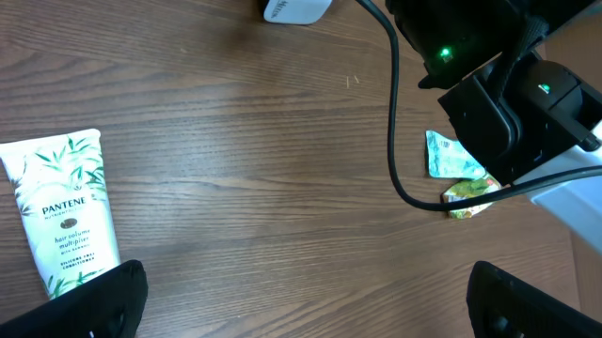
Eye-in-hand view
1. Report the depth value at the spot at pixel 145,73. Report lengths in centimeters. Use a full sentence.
From the viewpoint of this photo, the spot at pixel 145,73 is 33.0 centimeters away.
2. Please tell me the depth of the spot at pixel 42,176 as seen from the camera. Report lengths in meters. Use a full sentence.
The spot at pixel 42,176 lies at roughly 0.263 meters from the camera.
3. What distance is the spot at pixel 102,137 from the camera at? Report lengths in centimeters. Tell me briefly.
The depth of the spot at pixel 102,137 is 30.4 centimeters.
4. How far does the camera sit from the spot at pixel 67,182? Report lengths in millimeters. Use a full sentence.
The z-distance from the camera to the spot at pixel 67,182 is 267 millimeters.
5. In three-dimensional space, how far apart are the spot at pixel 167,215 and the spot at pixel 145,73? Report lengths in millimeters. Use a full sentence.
The direct distance between the spot at pixel 167,215 and the spot at pixel 145,73 works out to 156 millimeters.
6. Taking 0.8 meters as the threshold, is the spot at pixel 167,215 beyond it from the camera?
no
